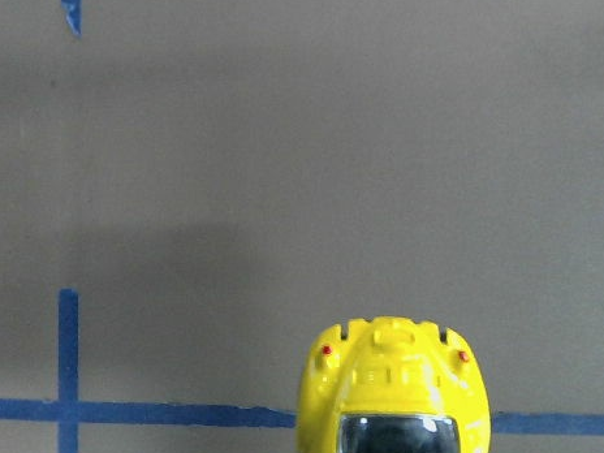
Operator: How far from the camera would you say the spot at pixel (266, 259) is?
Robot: 283 mm.
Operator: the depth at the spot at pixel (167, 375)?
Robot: 287 mm.
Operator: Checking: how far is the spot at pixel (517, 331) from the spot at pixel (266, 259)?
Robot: 120 mm.
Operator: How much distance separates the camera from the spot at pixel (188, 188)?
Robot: 287 mm.
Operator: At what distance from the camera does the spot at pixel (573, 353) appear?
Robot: 267 mm.
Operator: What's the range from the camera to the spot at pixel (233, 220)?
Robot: 285 mm.
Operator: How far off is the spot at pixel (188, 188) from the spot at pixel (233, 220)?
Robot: 27 mm.
